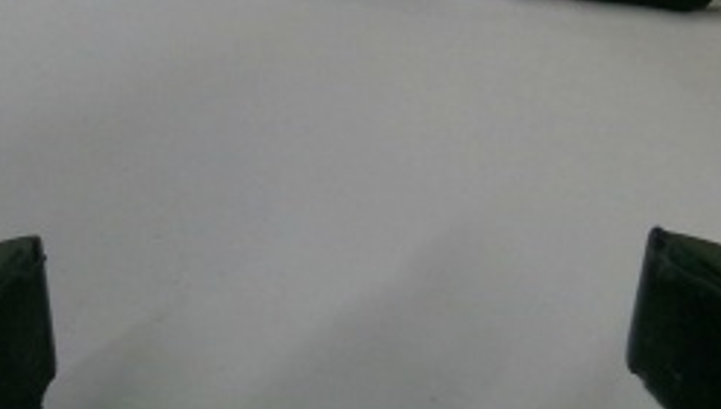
How far does the camera sit from point [675, 372]? Roughly is fine. Spell it out. Answer: eight centimetres
farther from camera: point [59, 62] or point [13, 331]? Answer: point [59, 62]
Quick one: point [646, 229] or point [214, 232], which is farther out from the camera? Answer: point [646, 229]
What's the as-the-crow-flies distance from point [646, 229] to point [13, 331]? Roughly is fine. Spell it out. Answer: fourteen centimetres
